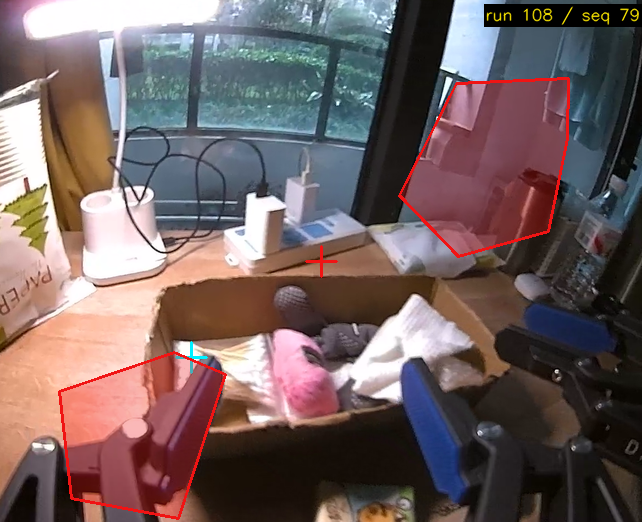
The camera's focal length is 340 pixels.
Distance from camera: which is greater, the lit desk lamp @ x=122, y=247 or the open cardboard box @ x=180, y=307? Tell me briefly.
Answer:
The lit desk lamp lies farther out.
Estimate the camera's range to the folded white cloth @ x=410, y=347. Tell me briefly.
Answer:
Around 24.7 cm.
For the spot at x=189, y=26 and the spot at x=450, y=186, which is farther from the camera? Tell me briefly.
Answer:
The spot at x=450, y=186 is further away.
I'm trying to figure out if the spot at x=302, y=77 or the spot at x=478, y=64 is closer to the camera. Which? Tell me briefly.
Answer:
The spot at x=302, y=77 is closer.
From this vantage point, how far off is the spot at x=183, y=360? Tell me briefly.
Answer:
Its depth is about 22.6 cm.
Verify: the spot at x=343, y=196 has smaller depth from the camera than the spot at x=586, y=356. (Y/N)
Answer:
N
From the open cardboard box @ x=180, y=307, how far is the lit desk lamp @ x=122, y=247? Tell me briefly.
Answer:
Straight line: 15.0 cm.
